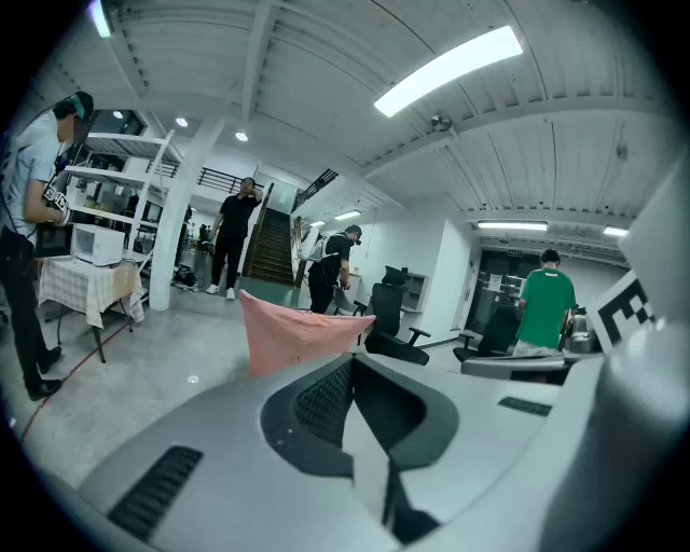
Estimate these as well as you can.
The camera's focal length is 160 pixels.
Looking at the point at (x=364, y=148) and the point at (x=341, y=321), the one further back is the point at (x=364, y=148).
From the lens, the point at (x=375, y=228) is about 12.8 ft away.
Straight-line distance, the point at (x=238, y=225) to the point at (x=375, y=228): 9.8 ft.
The depth of the point at (x=451, y=268) is 9.2 ft.
Relative to the camera, the point at (x=238, y=225) sits at a depth of 6.2 ft.
Seen from the camera, the point at (x=382, y=157) lies at a depth of 7.0 ft.
The distance from the point at (x=341, y=321) to the point at (x=382, y=157) is 8.3 ft.
The camera sees the point at (x=369, y=240) at a depth of 13.2 ft.
